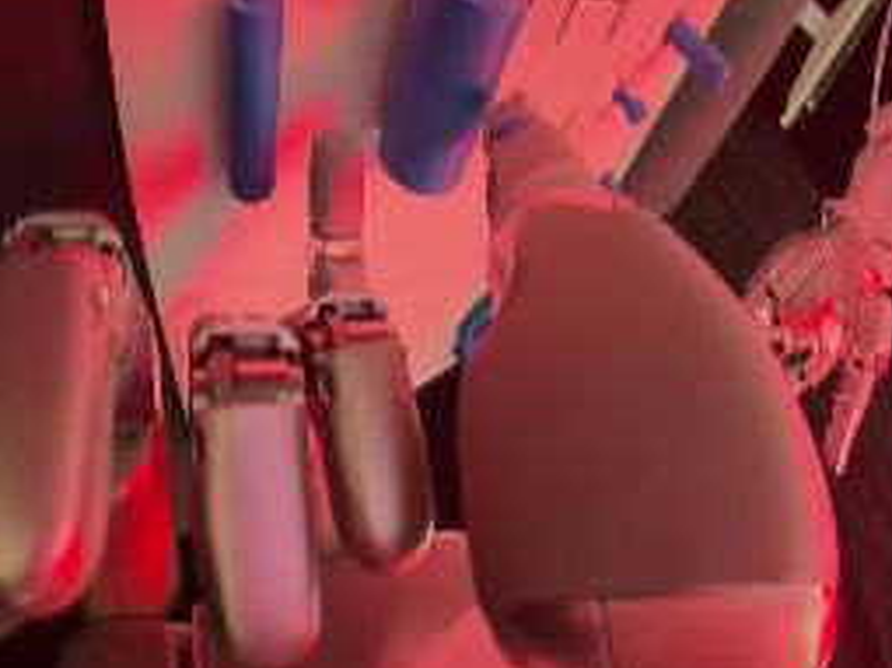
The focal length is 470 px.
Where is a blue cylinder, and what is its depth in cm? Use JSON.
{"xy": [459, 26], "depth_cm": 11.9}
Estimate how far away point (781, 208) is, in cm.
145.1
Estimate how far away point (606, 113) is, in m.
0.273
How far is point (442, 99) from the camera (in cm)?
13.4
